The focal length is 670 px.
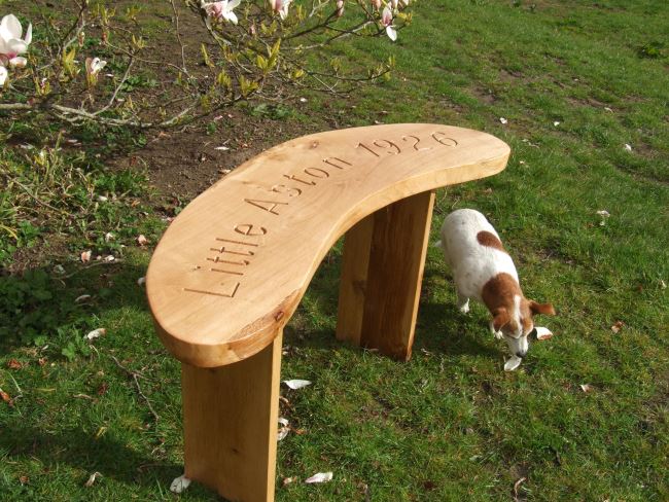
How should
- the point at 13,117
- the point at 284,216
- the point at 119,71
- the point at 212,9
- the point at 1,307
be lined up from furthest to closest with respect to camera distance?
the point at 119,71
the point at 13,117
the point at 1,307
the point at 212,9
the point at 284,216

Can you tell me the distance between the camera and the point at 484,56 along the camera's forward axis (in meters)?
8.16

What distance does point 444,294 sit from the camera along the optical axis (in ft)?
12.5

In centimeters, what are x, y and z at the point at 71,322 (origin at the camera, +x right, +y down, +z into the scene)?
(-125, 34, 320)

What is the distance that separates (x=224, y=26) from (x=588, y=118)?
366cm

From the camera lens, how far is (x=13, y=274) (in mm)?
3424

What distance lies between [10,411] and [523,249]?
10.1 feet

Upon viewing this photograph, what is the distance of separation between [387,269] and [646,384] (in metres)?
1.43

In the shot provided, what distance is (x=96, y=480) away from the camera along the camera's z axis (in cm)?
250

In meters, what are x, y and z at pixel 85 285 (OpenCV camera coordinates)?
(-1.28, 0.18, 3.46)

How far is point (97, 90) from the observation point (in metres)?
5.45

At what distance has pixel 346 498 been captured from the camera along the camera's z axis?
2.59 m

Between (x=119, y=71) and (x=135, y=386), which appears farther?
(x=119, y=71)

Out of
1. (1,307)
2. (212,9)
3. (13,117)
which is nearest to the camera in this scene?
(212,9)

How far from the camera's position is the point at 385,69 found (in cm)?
452

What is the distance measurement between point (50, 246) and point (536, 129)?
14.8 feet

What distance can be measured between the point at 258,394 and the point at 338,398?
3.18ft

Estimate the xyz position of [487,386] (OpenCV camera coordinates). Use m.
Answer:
(0.73, 0.65, 3.22)

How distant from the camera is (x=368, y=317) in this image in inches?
130

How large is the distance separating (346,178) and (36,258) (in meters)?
1.94

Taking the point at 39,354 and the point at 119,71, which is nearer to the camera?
the point at 39,354

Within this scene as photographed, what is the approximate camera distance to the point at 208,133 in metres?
5.11
